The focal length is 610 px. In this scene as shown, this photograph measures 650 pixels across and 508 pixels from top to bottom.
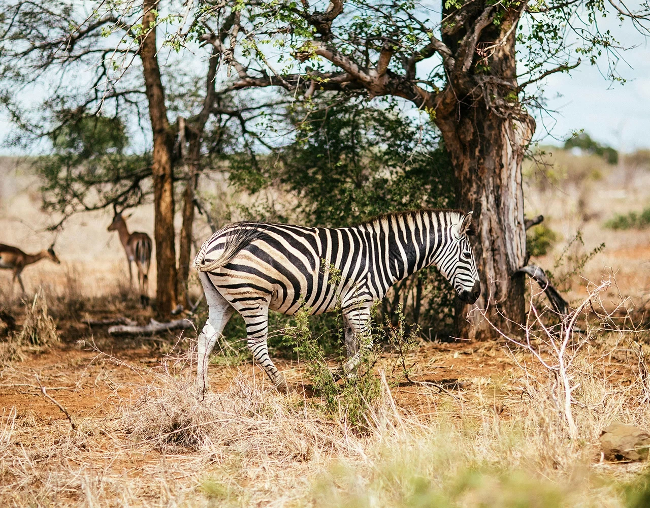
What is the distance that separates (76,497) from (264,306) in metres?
2.37

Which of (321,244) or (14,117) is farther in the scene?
(14,117)

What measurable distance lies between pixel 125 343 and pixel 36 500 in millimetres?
5061

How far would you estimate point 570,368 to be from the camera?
4.91 meters

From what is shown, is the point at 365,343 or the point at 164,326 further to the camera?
the point at 164,326

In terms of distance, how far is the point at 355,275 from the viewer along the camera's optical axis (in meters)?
6.10

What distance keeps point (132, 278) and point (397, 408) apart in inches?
401

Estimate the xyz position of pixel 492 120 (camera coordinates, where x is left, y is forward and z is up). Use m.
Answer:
(-2.12, 7.67, 1.69)

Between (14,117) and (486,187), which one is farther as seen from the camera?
(14,117)

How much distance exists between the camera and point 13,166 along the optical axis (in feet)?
38.4

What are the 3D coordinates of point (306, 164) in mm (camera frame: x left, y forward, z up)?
(278, 9109, 1346)

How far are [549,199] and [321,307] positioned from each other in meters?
12.2

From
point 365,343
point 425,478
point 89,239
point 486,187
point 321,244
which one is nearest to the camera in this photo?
point 425,478

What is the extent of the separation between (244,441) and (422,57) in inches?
198

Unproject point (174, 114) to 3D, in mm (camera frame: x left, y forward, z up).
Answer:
(2755, 11102, 2550)

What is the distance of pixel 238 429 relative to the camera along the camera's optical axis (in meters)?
4.68

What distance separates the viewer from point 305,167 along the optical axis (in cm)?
911

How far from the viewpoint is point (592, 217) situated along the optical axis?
2322 centimetres

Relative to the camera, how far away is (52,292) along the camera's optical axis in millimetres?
11359

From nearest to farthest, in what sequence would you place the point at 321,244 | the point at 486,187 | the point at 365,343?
the point at 365,343
the point at 321,244
the point at 486,187

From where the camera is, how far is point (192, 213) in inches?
384

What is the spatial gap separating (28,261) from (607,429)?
1201cm

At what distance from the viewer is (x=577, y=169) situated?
40188 mm
